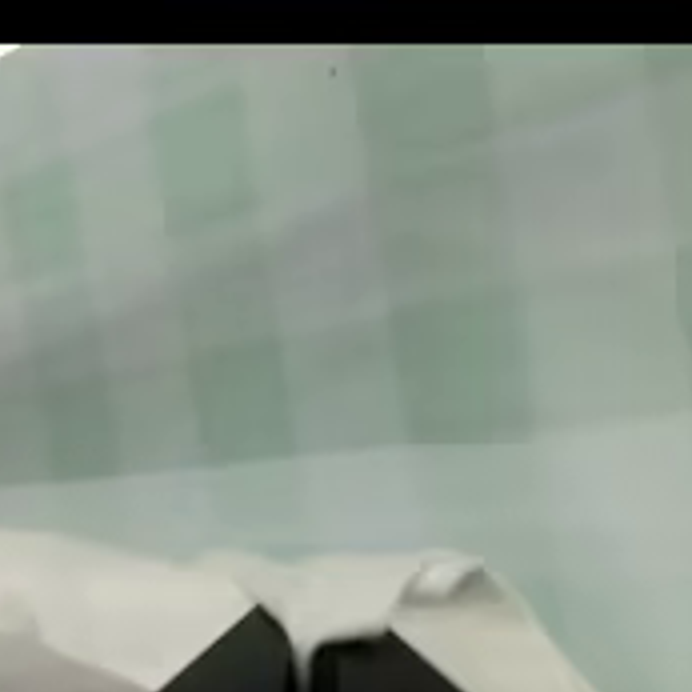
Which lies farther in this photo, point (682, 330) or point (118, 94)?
point (118, 94)

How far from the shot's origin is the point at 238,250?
11.88 inches

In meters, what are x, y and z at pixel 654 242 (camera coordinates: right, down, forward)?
(0.076, -0.025, 0.234)

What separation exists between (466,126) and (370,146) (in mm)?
30

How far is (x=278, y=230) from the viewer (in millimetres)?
293

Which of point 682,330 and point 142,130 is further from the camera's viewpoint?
point 142,130

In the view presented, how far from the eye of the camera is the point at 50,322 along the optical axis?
351 mm

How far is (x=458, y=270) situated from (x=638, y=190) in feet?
0.168

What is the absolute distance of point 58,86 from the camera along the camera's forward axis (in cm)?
34.0

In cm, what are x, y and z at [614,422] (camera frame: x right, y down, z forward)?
(6.9, 2.0, 24.1)

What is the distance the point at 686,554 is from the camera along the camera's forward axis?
0.233 meters

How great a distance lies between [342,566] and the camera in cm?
28.6

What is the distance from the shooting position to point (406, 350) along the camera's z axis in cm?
27.2

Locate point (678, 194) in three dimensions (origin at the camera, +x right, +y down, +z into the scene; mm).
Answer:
(80, -36, 231)

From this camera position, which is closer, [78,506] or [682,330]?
[682,330]

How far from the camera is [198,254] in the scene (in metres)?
0.311

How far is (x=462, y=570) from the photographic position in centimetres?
26.5

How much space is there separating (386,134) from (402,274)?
0.040 metres

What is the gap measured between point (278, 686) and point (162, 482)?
0.191 m

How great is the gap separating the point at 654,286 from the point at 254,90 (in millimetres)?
138

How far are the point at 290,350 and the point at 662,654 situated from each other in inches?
5.48
